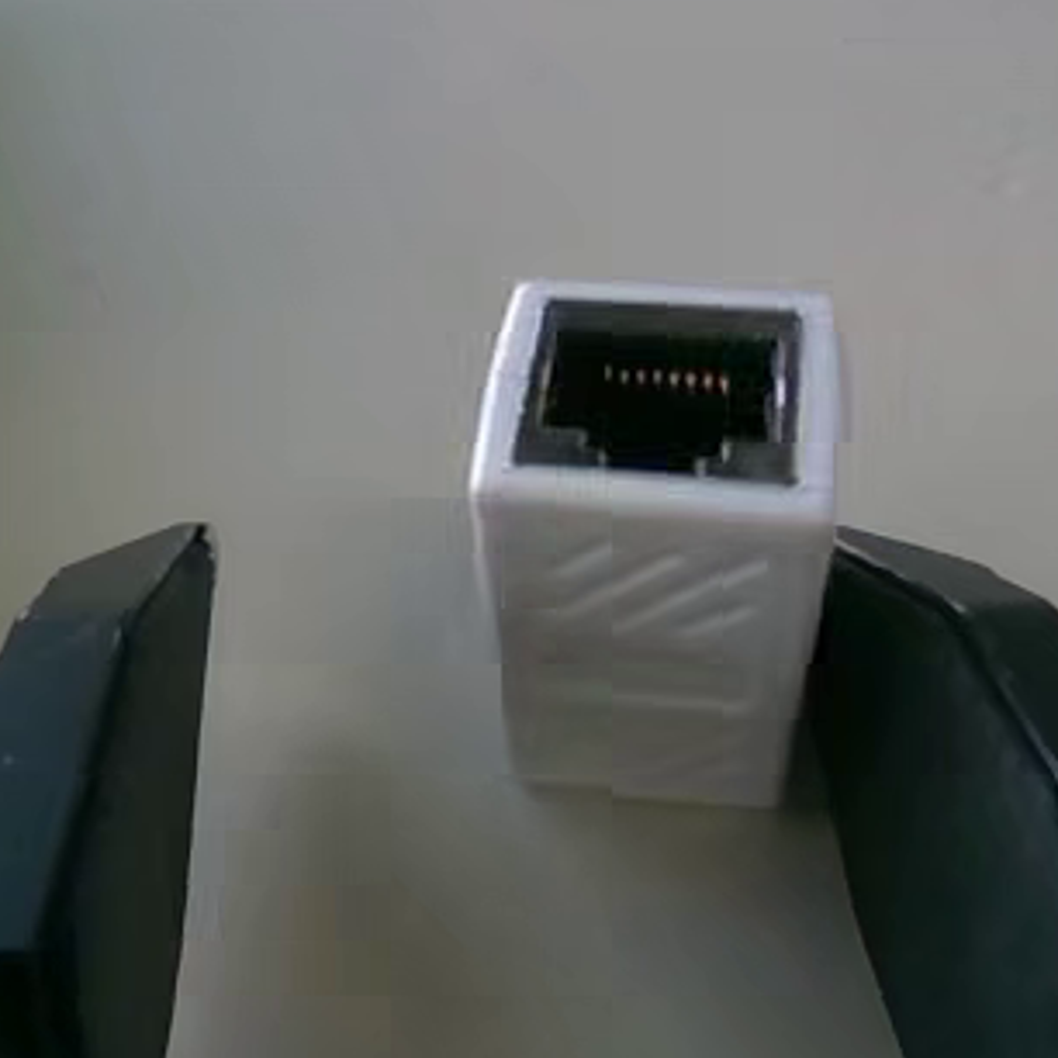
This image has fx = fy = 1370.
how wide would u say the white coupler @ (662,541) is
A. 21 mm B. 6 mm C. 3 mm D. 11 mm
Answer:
A
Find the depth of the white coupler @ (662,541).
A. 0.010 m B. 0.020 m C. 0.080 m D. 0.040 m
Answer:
C
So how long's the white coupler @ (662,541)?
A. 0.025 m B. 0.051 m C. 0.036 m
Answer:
C
